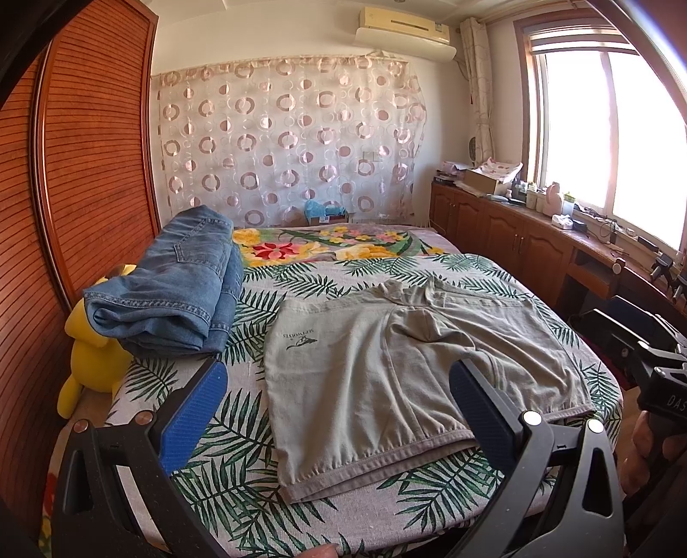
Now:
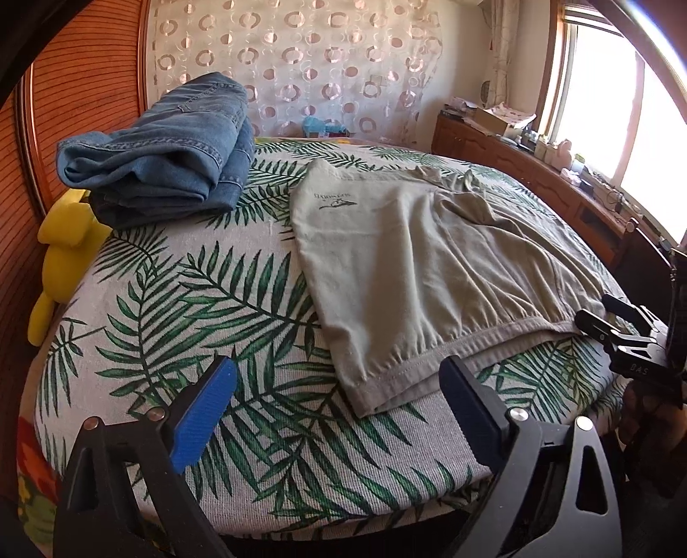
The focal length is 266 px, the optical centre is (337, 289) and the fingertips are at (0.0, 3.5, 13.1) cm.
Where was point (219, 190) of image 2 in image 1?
[210, 338]
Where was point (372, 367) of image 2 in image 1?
[300, 476]
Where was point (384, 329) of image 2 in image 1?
[313, 450]
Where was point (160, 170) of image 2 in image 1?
[165, 328]
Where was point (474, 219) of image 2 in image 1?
[421, 337]
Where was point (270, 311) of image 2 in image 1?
[245, 435]
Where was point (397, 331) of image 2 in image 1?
[318, 454]
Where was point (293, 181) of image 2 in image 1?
[270, 317]
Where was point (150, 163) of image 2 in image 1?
[157, 323]
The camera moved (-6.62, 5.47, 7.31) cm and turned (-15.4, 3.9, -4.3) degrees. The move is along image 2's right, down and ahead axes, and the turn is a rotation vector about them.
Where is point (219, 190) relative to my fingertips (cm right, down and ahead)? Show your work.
Same point in image 1: (210, 338)
Lens distortion: too large to triangulate
Depth: about 20.1 cm
Right of the camera: about -10.1 cm
Down from the camera: about -8.5 cm
Offset = (right, down, depth) - fingertips = (-10.1, -8.5, 20.1) - (0.0, 3.5, 13.1) = (-10.1, -12.0, 7.0) cm
Would the fingertips close on that exact spot? no
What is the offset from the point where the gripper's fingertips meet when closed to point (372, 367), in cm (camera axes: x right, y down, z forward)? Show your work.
Same point in image 1: (300, 476)
Lens distortion: too large to triangulate
Depth: about 12.1 cm
Right of the camera: about 1.7 cm
Down from the camera: about 3.7 cm
Offset = (right, down, depth) - fingertips = (1.7, 3.7, 12.1) - (0.0, 3.5, 13.1) = (1.7, 0.2, -1.0) cm
Would the fingertips close on that exact spot? yes
